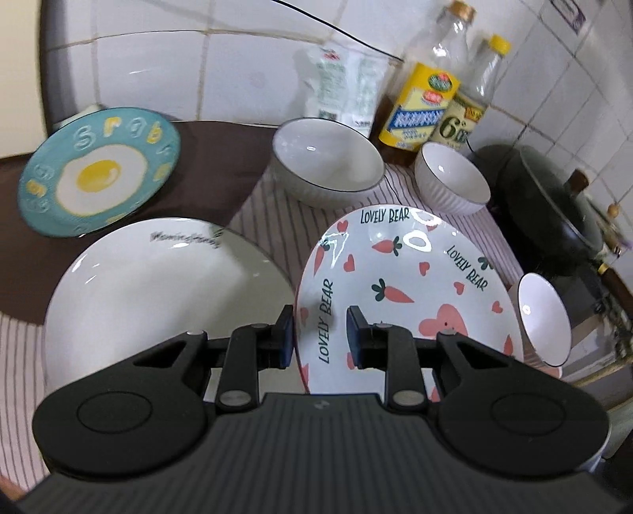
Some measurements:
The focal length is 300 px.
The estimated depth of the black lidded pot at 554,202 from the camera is 0.363 m.
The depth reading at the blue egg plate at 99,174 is 0.253 m.
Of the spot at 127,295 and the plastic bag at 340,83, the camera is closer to the spot at 127,295.
